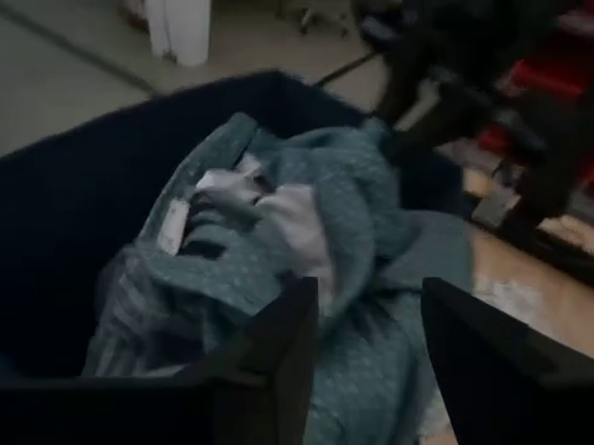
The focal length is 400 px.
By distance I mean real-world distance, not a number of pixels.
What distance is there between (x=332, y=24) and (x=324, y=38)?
37.6 cm

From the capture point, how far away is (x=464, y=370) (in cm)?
7.7

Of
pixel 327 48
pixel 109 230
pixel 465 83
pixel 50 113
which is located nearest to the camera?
pixel 465 83

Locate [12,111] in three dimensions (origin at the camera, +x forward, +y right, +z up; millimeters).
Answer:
(2147, -1417, 555)

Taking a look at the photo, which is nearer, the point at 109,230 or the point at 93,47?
the point at 109,230

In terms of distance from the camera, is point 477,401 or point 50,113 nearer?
point 477,401

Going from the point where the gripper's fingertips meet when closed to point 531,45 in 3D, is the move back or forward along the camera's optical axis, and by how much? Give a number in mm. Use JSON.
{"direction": "forward", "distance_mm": 127}

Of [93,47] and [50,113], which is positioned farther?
[93,47]

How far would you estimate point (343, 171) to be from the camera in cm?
27.3

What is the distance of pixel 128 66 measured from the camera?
2.615 m

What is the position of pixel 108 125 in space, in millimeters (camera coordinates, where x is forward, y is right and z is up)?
(346, -154, 80)

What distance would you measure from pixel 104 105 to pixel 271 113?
2128mm

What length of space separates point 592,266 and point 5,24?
342.6cm

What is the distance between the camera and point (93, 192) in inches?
13.88

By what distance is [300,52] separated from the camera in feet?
10.205

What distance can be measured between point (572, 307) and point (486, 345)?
680 millimetres

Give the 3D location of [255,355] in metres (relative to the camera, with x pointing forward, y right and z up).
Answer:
(0.065, -0.007, -0.021)

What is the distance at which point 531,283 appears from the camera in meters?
0.625

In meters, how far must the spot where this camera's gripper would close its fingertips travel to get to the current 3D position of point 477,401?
0.041

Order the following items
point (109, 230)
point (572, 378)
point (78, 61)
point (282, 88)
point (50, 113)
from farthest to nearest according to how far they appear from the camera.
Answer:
1. point (78, 61)
2. point (50, 113)
3. point (282, 88)
4. point (109, 230)
5. point (572, 378)

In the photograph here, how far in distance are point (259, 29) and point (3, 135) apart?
2028 millimetres

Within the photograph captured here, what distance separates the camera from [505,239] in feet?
2.250

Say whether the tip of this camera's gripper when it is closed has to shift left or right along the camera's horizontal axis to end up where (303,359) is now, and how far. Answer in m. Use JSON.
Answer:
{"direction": "left", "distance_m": 0.019}

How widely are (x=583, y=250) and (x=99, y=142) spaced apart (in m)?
0.756

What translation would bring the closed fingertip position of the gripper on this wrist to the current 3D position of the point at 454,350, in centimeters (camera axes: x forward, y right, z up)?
(-2.6, 1.2, -0.7)

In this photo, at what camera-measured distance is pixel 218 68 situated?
274.9 centimetres

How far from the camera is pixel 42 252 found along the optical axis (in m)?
0.333
